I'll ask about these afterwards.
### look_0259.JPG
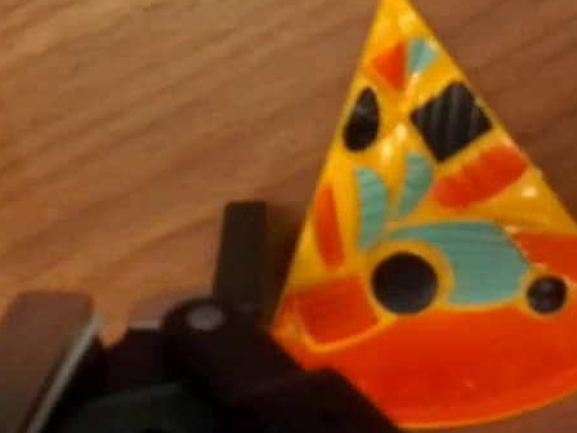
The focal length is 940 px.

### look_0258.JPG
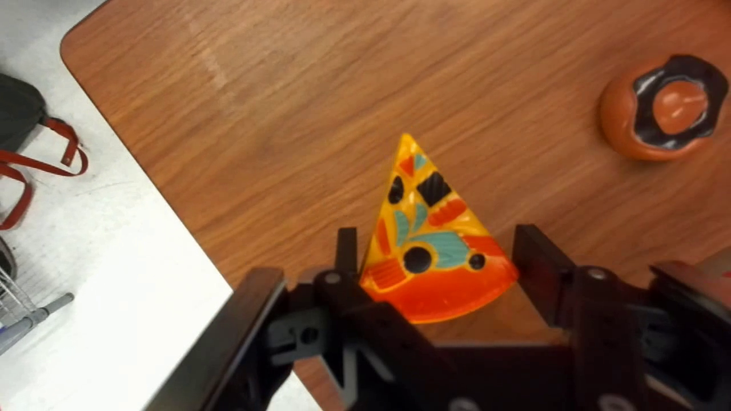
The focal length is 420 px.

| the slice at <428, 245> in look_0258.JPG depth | 6.4 inches |
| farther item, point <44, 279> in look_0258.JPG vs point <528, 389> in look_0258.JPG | Point <44, 279> in look_0258.JPG |
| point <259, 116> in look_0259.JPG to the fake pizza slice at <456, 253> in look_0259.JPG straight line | 1.7 inches |
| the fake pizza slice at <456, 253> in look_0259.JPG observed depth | 6.3 inches |
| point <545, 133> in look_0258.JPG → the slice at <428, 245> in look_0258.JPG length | 5.7 inches |
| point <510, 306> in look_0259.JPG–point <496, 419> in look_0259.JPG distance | 1.0 inches |
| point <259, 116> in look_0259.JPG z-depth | 6.8 inches |
